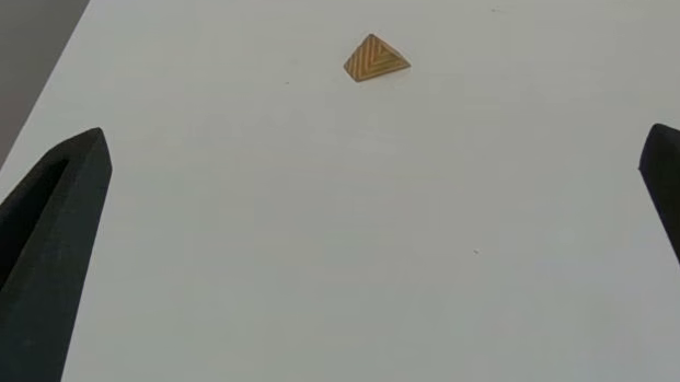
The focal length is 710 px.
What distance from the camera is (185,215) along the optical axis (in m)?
0.442

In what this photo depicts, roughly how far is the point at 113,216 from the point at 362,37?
0.844 feet

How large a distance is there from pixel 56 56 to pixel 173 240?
0.492m

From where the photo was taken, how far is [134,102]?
1.719 feet

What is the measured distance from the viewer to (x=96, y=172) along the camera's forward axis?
0.111 meters

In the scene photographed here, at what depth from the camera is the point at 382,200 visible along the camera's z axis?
0.448 m

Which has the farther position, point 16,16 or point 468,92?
point 16,16

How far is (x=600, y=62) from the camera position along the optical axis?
0.554 meters

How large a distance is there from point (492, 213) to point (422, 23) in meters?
0.222

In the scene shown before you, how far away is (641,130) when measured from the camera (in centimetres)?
49.7

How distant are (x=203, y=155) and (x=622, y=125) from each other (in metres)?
0.295

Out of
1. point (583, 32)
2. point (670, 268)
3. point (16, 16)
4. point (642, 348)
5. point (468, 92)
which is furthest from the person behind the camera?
point (16, 16)

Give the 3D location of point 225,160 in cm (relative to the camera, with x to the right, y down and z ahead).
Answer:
(-7.8, -2.1, 47.7)

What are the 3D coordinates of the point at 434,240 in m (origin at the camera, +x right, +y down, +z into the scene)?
(0.056, 0.029, 0.426)

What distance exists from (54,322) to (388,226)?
1.143ft

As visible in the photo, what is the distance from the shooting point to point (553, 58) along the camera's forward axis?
1.835 feet

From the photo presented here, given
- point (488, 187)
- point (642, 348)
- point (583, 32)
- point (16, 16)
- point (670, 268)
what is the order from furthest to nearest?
point (16, 16) → point (583, 32) → point (488, 187) → point (670, 268) → point (642, 348)

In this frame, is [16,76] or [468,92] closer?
[468,92]

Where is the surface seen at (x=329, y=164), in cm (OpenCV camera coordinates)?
(-0.7, -1.8, 47.2)

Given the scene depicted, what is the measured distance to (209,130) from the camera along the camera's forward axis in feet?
1.634

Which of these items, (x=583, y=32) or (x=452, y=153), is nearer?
(x=452, y=153)

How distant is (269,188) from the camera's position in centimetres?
45.7

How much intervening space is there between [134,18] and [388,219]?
0.317m
